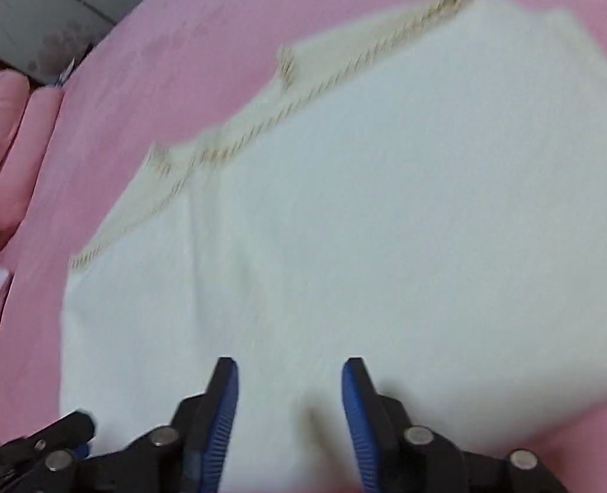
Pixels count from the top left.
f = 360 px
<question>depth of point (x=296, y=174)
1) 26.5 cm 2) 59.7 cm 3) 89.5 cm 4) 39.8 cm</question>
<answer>1)</answer>
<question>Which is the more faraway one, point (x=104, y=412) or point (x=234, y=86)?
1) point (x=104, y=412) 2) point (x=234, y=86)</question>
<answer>2)</answer>
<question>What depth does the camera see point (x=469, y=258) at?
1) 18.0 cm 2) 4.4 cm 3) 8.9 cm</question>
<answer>1)</answer>
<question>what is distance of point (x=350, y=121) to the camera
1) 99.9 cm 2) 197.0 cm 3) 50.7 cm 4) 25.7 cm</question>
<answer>4)</answer>
